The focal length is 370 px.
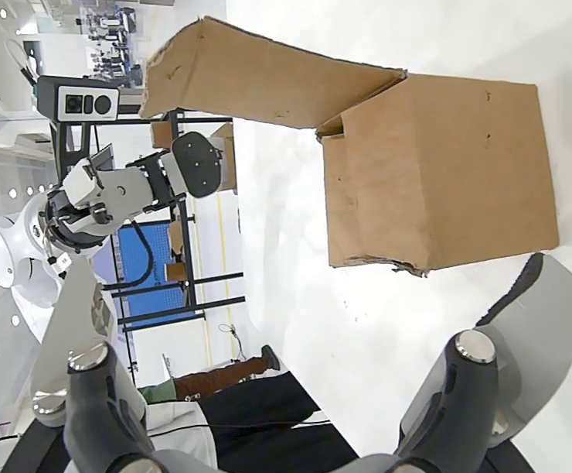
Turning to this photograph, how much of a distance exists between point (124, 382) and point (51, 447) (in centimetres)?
1.7

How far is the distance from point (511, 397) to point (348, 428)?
0.372 meters

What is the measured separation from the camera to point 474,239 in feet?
0.508

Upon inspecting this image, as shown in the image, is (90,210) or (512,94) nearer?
(512,94)

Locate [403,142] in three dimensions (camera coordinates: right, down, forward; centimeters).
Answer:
(4.6, -3.8, 15.5)

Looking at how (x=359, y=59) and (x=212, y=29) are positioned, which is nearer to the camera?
(x=212, y=29)

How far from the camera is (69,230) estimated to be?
32.7 centimetres

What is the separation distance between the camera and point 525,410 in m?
0.075

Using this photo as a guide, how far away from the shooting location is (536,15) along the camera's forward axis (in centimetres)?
16.7

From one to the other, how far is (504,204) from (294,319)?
0.388 metres

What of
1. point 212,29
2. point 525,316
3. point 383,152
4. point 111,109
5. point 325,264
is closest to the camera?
point 525,316

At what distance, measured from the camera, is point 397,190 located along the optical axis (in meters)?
0.160

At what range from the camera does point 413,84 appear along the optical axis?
0.495 ft

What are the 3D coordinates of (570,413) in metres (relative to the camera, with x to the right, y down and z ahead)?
(0.138, 0.087, 0.175)

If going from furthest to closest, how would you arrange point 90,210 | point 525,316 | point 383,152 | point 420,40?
point 90,210 > point 420,40 > point 383,152 > point 525,316

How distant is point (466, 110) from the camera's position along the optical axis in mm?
158

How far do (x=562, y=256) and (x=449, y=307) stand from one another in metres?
0.088

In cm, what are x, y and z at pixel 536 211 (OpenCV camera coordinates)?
(11.3, -1.1, 16.7)

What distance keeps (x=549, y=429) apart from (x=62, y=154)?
0.425 m

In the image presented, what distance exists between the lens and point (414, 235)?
0.153m

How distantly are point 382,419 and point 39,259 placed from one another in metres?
0.364

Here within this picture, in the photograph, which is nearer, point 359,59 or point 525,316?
point 525,316

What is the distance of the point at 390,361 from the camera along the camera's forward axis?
31.8 centimetres
